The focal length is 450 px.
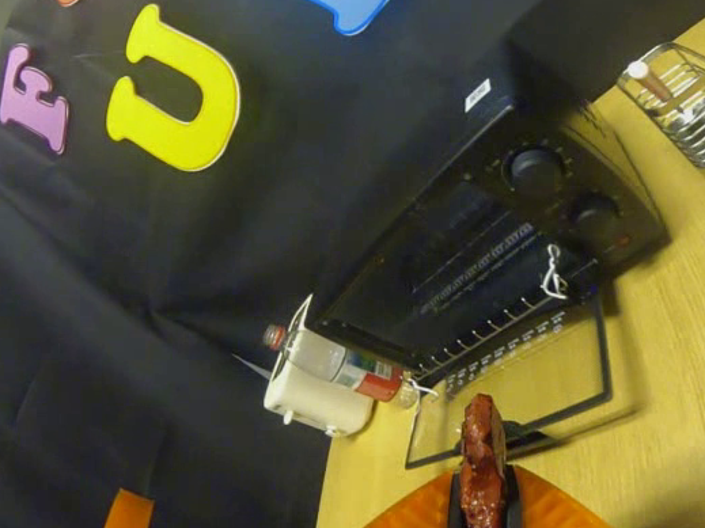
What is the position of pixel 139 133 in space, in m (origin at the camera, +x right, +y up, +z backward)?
(-0.453, 0.296, -0.781)

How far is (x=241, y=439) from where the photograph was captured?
4.199 ft

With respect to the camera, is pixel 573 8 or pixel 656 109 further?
pixel 573 8

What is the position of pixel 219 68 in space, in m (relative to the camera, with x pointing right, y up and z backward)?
(-0.248, 0.368, -0.651)

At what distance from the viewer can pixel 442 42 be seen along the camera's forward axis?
1.787 ft

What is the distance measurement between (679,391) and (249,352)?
105.3 centimetres

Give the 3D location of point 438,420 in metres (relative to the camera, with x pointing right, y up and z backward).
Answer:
(0.091, -0.202, -0.462)

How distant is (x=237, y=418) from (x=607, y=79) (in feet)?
4.439

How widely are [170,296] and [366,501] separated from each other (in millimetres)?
796

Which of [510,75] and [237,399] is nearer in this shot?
[510,75]

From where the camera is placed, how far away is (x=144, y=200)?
90.8 cm

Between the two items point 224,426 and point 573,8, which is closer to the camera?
point 573,8

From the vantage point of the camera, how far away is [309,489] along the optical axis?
1.152 metres

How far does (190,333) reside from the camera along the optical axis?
44.29 inches

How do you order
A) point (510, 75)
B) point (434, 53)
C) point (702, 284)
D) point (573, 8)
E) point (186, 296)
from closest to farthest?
point (702, 284) < point (510, 75) < point (573, 8) < point (434, 53) < point (186, 296)

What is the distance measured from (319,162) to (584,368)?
23.21 inches

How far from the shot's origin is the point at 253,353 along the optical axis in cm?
113.1

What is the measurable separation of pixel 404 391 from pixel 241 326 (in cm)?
64.2

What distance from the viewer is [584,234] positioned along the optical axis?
0.295 meters

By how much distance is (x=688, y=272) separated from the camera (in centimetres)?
25.7

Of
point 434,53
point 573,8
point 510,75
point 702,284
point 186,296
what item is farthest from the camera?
point 186,296

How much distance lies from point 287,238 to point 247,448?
0.805m

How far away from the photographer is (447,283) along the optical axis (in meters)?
0.519
